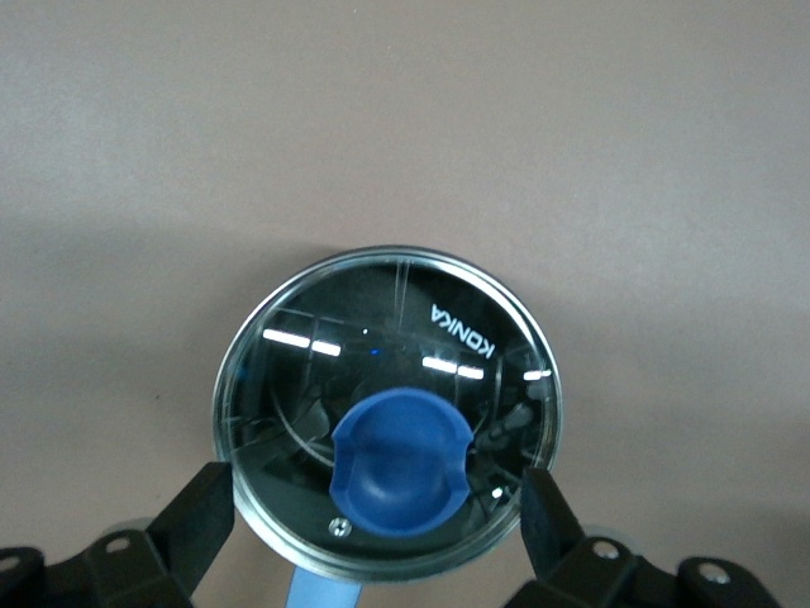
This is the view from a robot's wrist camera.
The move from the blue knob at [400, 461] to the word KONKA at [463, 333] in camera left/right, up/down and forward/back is 0.029 meters right, 0.046 meters up and 0.048 meters forward.
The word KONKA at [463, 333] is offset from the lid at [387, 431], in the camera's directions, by 0.034 meters right, 0.034 meters up and 0.050 meters forward.
